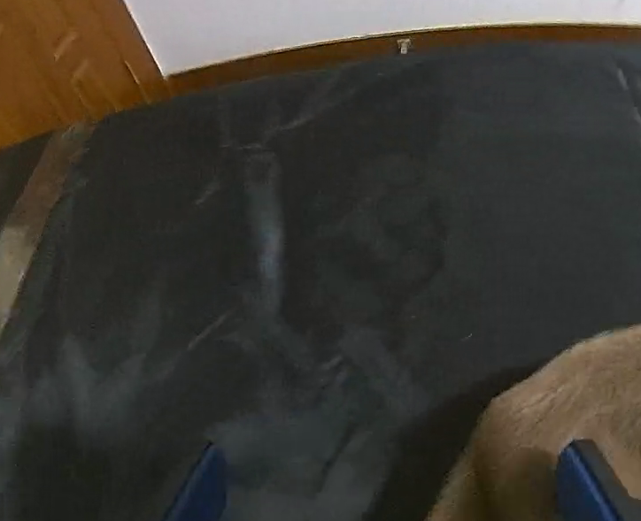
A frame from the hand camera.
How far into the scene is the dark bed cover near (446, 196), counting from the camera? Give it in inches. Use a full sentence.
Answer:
The dark bed cover near (446, 196) appears at a camera distance of 8.0 in.
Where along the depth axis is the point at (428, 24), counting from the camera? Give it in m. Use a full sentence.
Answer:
From where the picture was taken, the point at (428, 24) is about 1.368 m away.
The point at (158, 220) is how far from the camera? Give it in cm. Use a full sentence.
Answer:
The point at (158, 220) sits 24.3 cm from the camera.
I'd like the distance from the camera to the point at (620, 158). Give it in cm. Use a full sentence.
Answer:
The point at (620, 158) has a depth from the camera of 19.1 cm.
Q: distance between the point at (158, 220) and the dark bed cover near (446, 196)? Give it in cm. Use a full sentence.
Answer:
Taking depth into account, the point at (158, 220) and the dark bed cover near (446, 196) are 13.0 cm apart.
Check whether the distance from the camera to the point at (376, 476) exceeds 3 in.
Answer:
yes
